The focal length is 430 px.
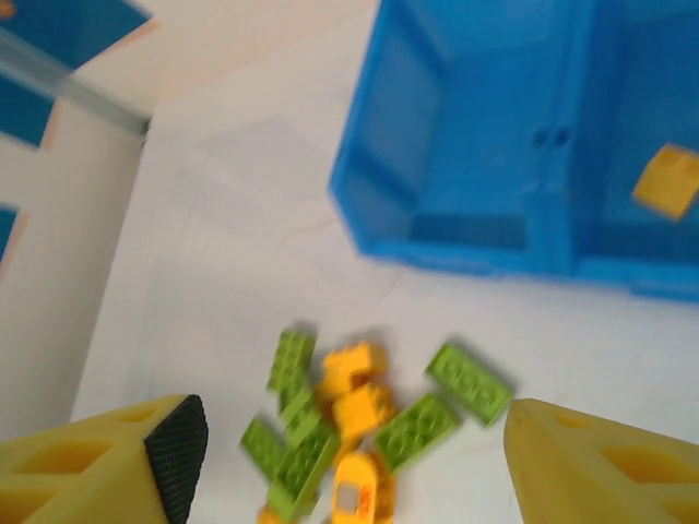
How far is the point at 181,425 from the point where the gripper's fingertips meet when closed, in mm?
35

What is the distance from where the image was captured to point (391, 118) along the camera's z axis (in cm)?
36.2

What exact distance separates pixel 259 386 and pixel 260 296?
0.101m

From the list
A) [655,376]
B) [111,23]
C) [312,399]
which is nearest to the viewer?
[655,376]

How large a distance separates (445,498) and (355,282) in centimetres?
20.0

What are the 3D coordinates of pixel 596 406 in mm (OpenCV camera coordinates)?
(166, 96, 282)

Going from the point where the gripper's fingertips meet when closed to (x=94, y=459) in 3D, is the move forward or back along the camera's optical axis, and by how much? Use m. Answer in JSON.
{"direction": "back", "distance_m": 0.023}

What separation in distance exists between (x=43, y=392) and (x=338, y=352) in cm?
58.9

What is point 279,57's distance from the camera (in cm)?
60.9

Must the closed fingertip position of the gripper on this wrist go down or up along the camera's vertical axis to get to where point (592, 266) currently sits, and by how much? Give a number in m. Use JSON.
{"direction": "up", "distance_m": 0.031}

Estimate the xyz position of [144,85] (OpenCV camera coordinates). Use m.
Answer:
(-0.350, -0.305, 0.735)

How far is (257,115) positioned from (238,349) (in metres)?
0.326

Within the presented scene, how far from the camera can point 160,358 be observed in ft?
1.882

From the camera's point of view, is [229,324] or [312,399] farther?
[229,324]

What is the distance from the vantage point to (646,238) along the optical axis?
0.950ft

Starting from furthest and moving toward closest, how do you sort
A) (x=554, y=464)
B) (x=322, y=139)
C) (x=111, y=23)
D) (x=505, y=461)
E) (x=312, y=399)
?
(x=111, y=23)
(x=322, y=139)
(x=312, y=399)
(x=505, y=461)
(x=554, y=464)

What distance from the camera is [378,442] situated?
1.122 ft

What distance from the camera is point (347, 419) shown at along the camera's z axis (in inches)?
13.79

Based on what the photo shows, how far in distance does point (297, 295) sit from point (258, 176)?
7.40 inches

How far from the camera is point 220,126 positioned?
25.52 inches

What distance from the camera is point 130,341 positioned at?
2.060ft

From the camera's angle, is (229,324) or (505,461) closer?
(505,461)

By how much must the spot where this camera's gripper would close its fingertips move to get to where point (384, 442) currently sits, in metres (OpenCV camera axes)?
(0.028, 0.110, 0.245)

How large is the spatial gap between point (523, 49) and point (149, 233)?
22.94 inches

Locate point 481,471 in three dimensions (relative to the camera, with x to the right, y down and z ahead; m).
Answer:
(0.098, 0.153, 0.311)

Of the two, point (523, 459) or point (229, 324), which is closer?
point (523, 459)

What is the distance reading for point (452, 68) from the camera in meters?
0.419
